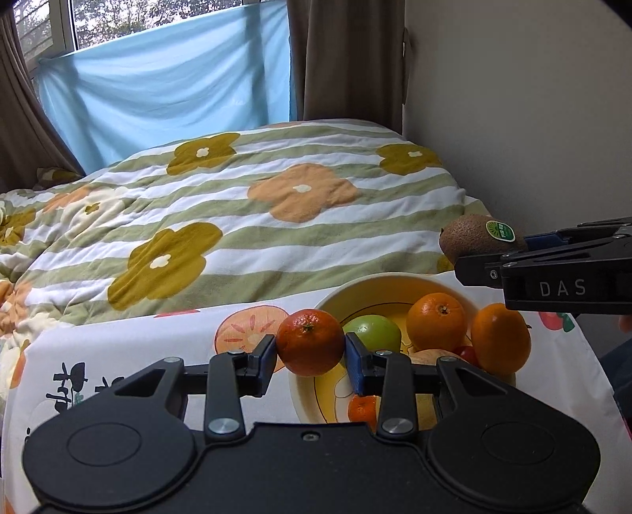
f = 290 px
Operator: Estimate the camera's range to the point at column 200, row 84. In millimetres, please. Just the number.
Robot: 1123
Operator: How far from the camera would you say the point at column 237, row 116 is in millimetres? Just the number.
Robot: 1294
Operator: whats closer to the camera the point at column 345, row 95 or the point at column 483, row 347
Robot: point at column 483, row 347
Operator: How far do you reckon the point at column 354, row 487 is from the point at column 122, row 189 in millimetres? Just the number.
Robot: 1117
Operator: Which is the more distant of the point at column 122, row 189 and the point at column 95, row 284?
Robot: point at column 122, row 189
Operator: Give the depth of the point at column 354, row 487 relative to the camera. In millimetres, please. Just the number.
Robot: 44
